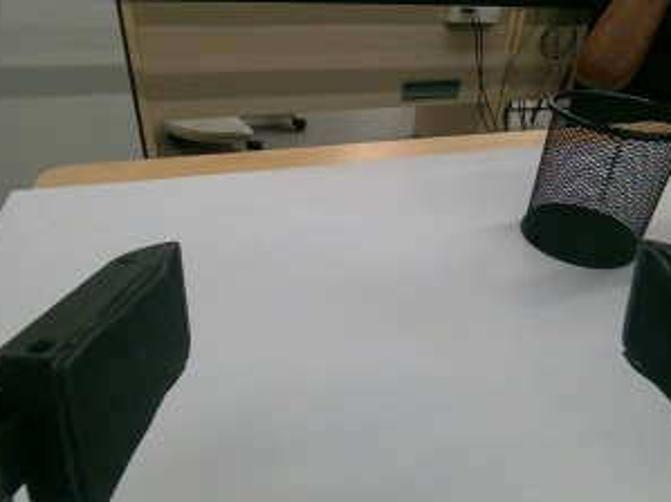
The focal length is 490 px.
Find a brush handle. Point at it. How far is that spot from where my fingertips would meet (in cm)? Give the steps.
Where the fingertips would meet: pixel (394, 265), depth ≈ 11.4 cm
Brush handle: pixel (629, 21), depth ≈ 24.9 cm
Forward = object depth - fingertip depth = 24.9 - 11.4 = 13.5 cm
Right of the fingertips ≈ 13.3 cm
Down from the fingertips ≈ -11.7 cm
Total distance = sqrt(forward^2 + right^2 + down^2) = sqrt(13.5^2 + 13.3^2 + (-11.7)^2) = 22.3 cm
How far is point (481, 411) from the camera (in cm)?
22.4
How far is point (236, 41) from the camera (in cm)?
133.1
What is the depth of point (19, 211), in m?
0.350
